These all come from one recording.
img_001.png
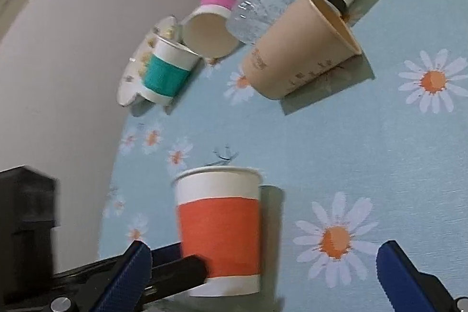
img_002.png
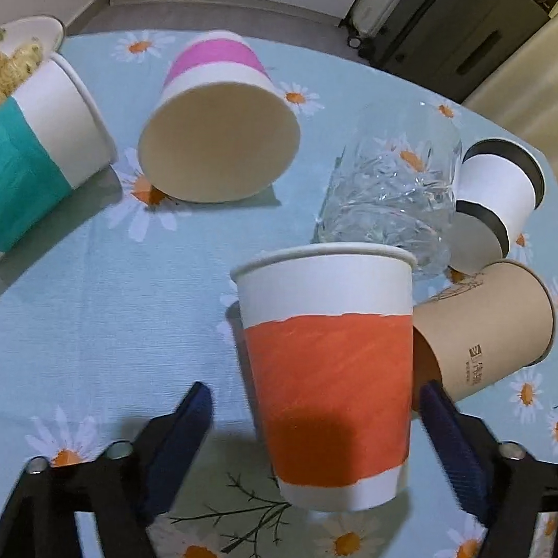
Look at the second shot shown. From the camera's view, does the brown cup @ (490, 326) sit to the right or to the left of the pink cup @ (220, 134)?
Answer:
Right.
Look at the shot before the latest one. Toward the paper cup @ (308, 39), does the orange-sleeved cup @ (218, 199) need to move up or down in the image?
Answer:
Up.
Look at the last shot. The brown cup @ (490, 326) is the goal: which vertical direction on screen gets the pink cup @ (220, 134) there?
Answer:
Down.
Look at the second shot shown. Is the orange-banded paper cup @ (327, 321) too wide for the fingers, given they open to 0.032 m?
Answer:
Yep.
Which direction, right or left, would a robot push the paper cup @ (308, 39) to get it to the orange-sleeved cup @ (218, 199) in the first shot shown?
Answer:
Left.
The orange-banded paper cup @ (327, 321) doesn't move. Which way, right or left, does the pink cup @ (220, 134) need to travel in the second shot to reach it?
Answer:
Right.
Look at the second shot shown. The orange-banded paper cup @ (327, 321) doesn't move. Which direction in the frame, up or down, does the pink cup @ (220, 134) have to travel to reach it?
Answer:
Down.
